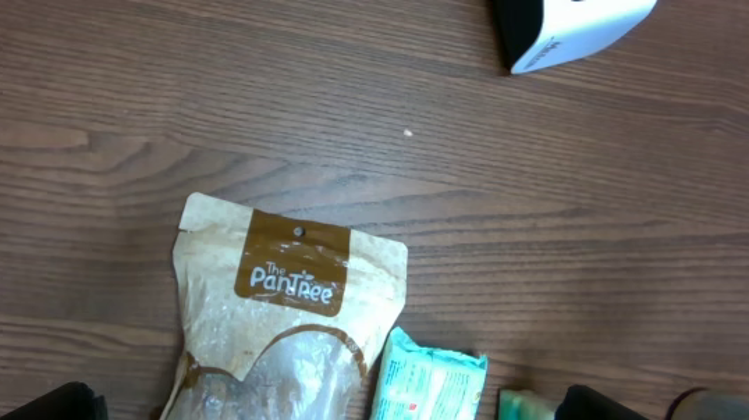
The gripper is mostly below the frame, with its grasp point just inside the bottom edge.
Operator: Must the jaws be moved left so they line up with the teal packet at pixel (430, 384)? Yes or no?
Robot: no
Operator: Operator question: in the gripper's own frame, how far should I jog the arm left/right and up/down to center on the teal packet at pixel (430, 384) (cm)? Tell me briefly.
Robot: Move 7.7 cm to the right and 14.2 cm down.
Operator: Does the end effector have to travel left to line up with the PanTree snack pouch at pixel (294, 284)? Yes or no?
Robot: yes
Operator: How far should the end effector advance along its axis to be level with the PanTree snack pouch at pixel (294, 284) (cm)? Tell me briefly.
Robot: 17.7 cm in the pointing direction.
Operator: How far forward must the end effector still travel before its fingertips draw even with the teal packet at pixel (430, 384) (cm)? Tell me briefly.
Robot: Looks like 16.3 cm.
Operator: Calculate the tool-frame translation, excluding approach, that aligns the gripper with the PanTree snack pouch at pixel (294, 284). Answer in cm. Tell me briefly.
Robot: Move 1.4 cm to the left and 7.3 cm down.
